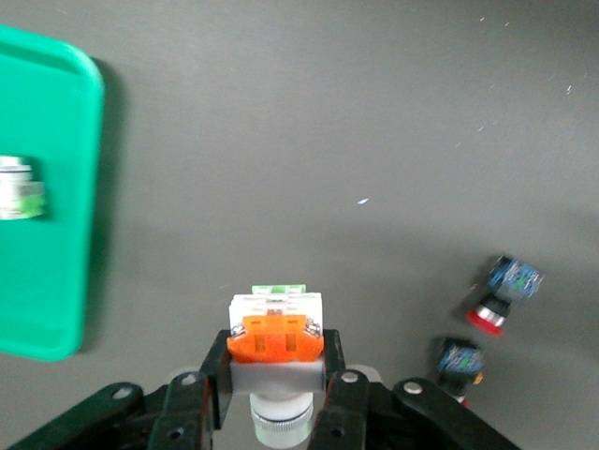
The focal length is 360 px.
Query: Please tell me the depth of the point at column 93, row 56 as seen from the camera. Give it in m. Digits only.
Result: 0.343
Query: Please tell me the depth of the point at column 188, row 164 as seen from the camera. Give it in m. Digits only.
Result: 0.367
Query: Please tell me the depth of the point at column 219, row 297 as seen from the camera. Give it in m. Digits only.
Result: 0.404
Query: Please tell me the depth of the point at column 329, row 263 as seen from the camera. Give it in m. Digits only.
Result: 0.388
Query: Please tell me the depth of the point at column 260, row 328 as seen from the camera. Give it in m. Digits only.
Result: 0.137
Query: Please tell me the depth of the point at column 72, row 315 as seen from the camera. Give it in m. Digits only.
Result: 0.383
